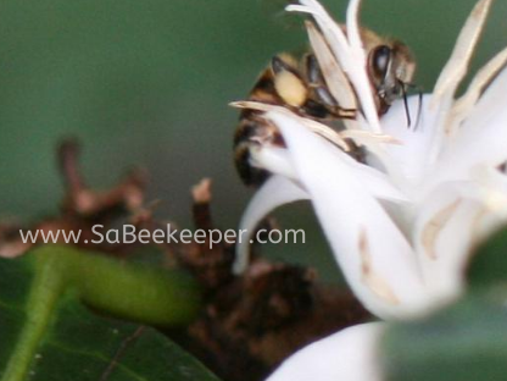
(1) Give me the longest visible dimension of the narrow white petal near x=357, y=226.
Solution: I'd guess 1.5 centimetres.
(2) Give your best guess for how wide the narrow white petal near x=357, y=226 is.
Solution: Just about 0.4 centimetres.
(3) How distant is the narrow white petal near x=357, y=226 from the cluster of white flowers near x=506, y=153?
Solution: 1.1 centimetres
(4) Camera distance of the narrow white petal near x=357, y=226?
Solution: Somewhere near 10.9 centimetres.
